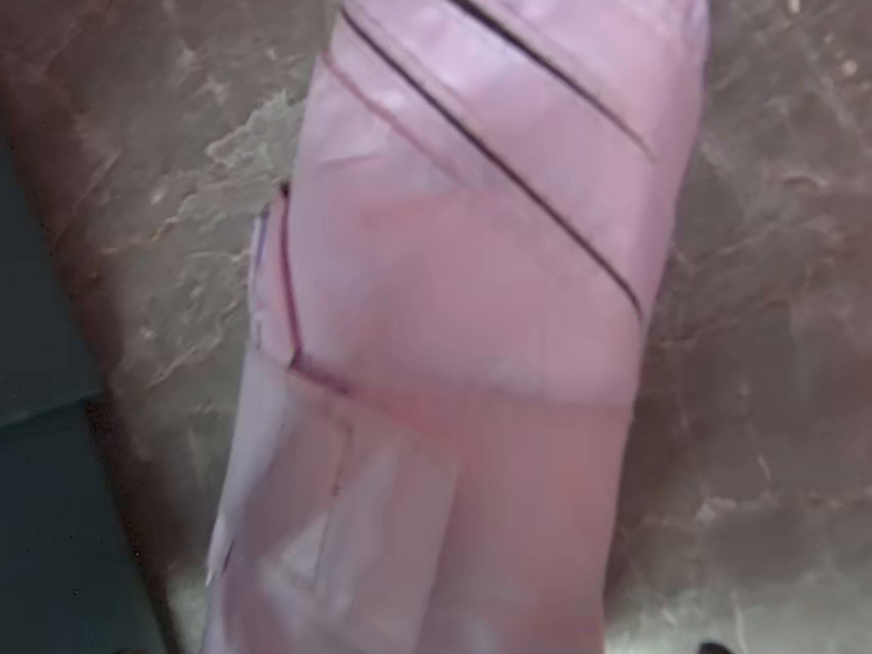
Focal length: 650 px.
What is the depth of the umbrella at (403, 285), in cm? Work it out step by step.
Physical size ≈ 6.3 cm
Endpoints: (252, 263), (649, 322)
Size in the image = √((649 - 252)² + (322 - 263)²) = 401 px
Distance from the camera = focal length × physical size / size in the image = 650 × 6.3 / 401 = 10.2 cm
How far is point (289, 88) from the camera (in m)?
0.130
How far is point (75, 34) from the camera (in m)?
0.137
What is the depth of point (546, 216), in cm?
9.1
